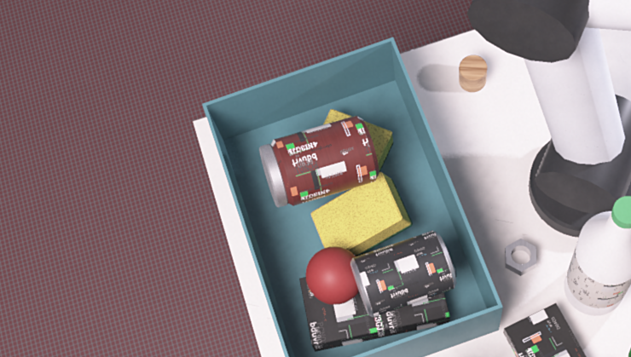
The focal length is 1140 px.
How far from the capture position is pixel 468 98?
1.56 meters

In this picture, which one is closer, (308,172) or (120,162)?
(308,172)

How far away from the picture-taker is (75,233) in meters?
2.53

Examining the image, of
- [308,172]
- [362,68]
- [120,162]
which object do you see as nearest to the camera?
[308,172]

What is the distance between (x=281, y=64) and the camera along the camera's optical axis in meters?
2.62

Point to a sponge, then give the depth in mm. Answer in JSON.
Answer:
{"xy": [362, 216], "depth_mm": 1442}

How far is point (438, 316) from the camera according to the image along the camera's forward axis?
55.69 inches

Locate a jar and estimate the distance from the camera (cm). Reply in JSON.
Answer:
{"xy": [320, 162], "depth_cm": 138.1}

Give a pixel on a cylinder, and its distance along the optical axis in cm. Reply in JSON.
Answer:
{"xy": [472, 73], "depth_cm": 152.6}

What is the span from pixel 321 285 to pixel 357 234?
9.4 cm

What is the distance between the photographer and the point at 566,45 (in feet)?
3.43

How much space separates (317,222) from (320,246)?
1.91 inches

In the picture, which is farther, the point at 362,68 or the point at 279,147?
the point at 362,68

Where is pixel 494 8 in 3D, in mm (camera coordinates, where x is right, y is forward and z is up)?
(164, 1040, 155)

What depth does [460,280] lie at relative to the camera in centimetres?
146.7

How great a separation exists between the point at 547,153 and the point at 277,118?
1.290ft

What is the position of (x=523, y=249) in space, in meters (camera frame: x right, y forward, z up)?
(0.269, 1.467, -0.091)

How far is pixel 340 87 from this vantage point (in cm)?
154.2

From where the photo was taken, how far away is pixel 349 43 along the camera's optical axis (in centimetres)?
261.9

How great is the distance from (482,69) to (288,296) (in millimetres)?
397
